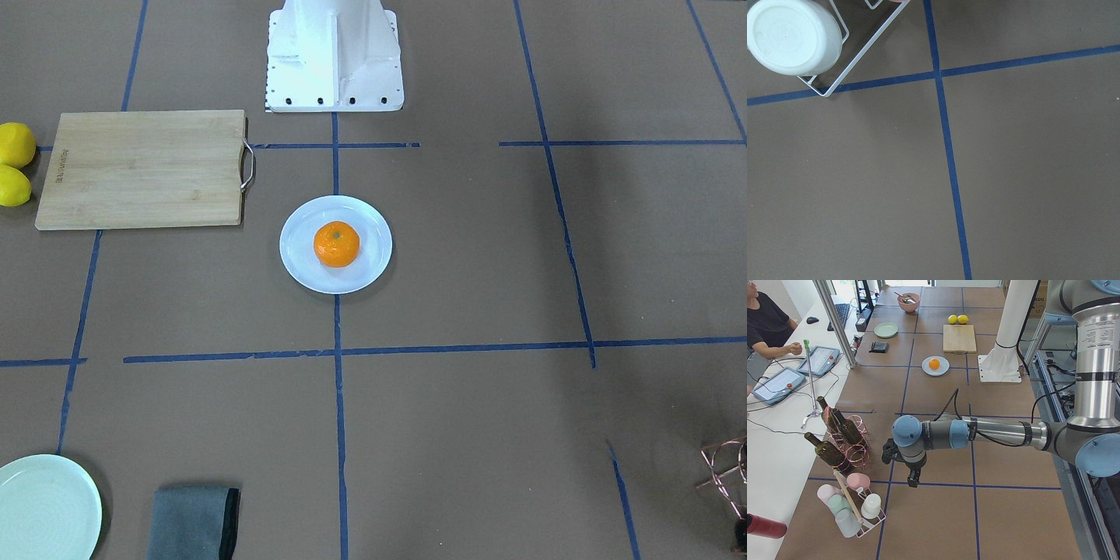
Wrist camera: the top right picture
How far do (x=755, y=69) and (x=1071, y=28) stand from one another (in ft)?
1.411

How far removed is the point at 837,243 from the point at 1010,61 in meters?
0.345

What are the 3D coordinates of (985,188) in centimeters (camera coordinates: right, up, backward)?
(7.2, -6.5, -37.7)

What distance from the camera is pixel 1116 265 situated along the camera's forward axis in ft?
1.284

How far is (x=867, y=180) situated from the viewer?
1.214ft

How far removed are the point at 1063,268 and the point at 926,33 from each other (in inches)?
14.99

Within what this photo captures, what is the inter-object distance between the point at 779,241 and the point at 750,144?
138mm

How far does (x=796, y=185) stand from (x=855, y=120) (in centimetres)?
11.9

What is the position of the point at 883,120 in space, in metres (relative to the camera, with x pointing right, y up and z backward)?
(-0.069, 0.029, -0.367)

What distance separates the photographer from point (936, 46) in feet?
1.197

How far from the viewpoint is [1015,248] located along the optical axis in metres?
0.383

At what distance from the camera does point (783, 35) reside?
20.2 cm

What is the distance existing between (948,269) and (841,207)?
0.564 ft

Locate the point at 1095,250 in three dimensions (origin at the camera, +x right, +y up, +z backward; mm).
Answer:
(233, -157, -389)

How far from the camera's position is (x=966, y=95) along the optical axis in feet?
1.213

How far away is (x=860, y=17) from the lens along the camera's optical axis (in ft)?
1.175

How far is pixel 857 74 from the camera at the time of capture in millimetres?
362

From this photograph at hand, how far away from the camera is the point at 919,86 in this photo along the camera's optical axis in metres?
0.367
